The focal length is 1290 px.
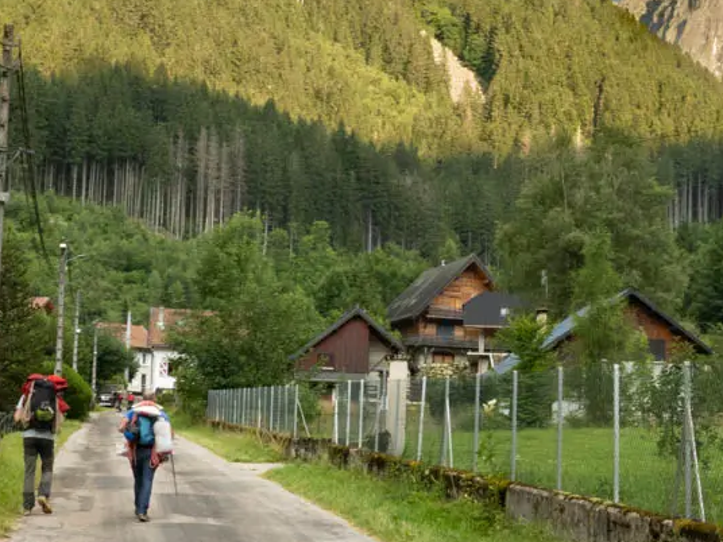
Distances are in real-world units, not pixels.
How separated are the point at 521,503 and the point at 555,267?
5647cm

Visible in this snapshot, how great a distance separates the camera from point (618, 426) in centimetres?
1317

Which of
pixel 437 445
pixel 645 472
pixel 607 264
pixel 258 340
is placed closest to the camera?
pixel 645 472

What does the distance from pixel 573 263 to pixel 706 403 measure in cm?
5969

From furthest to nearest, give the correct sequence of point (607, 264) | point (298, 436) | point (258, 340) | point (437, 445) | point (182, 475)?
1. point (607, 264)
2. point (258, 340)
3. point (298, 436)
4. point (182, 475)
5. point (437, 445)

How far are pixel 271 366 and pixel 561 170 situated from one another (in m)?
27.5

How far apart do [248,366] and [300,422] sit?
18.9m

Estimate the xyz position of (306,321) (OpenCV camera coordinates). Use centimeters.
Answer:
(-260, 239, 6176)

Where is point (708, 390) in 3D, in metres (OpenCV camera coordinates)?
(3.19, 1.09, 11.90)

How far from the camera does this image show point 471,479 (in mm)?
17716

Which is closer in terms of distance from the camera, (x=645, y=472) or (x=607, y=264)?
(x=645, y=472)

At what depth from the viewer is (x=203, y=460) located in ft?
110

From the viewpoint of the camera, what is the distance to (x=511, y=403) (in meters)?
17.6

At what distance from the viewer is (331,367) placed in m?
80.3

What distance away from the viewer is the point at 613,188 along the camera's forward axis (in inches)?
2823

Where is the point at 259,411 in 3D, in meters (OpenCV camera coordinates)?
(-3.23, 4.46, 41.32)

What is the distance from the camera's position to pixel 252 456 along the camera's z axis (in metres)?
35.7

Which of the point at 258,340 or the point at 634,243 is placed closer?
the point at 258,340

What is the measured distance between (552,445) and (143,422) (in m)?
5.67

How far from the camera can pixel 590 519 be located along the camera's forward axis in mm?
13372

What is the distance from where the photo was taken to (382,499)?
799 inches

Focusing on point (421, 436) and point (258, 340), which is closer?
point (421, 436)

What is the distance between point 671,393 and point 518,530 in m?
3.47
